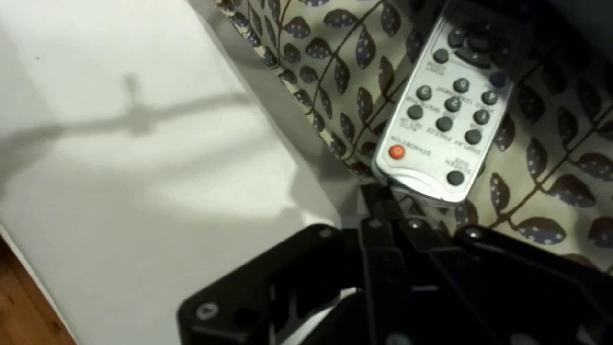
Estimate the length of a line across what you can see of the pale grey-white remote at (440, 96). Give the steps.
Actual span: about 4.6 cm
Edges: (408, 82), (500, 124)
Span in pixels = sqrt((500 - 408)^2 + (124 - 82)^2) = 101 px
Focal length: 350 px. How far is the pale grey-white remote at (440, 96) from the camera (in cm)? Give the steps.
Depth = focal length * actual span / span in pixels = 350 * 4.6 / 101 = 15.9 cm
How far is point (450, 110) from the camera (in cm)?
16.2
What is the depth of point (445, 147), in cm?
15.8
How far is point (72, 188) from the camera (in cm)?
28.3
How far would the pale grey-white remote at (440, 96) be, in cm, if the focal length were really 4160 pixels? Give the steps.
Depth = focal length * actual span / span in pixels = 4160 * 4.6 / 101 = 189.5 cm
